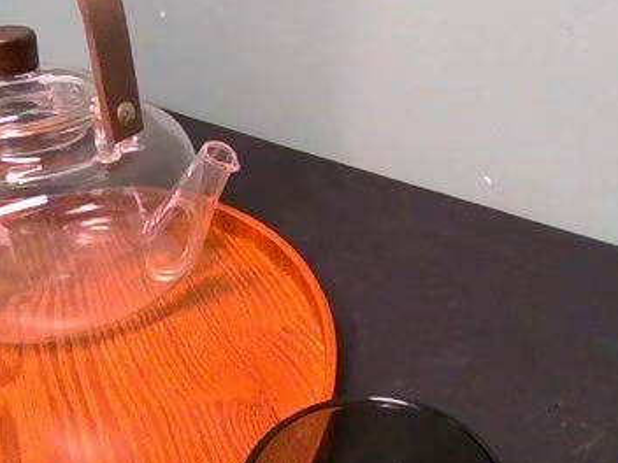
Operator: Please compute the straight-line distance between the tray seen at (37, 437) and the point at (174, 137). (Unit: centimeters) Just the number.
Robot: 14.5
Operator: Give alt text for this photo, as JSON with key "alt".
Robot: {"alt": "A clear glass teapot on a round orange wood-grain tray"}
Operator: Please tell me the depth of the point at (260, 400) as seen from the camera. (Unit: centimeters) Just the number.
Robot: 26.8
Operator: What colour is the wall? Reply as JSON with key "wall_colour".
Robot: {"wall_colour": "grey"}
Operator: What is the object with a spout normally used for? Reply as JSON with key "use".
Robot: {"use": "brewing and pouring tea"}
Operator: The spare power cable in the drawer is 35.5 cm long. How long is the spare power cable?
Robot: 35.5 cm
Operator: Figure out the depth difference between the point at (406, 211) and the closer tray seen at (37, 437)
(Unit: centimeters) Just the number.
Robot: 15.8
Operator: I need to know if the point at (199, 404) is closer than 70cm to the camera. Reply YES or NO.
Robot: YES
